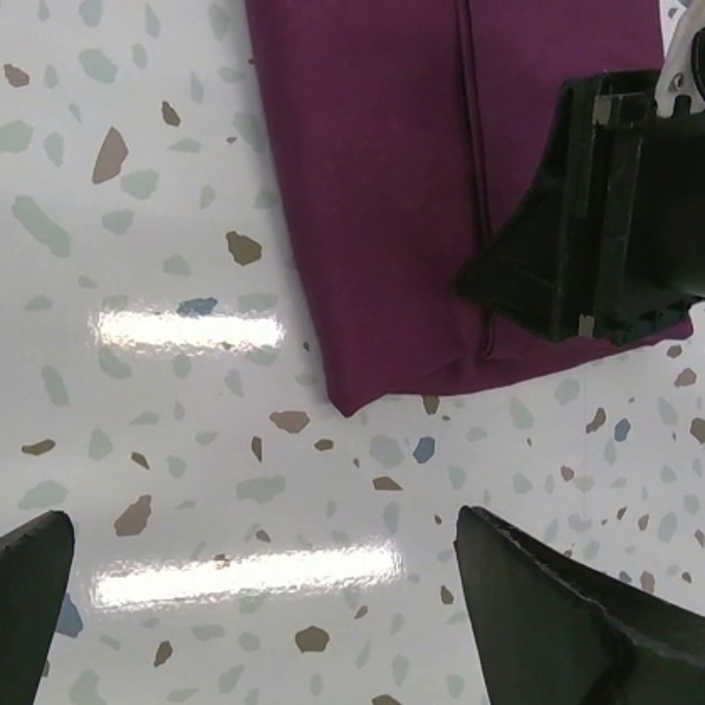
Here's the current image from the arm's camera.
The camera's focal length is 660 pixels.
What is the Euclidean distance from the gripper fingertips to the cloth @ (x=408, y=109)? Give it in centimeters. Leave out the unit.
24.3

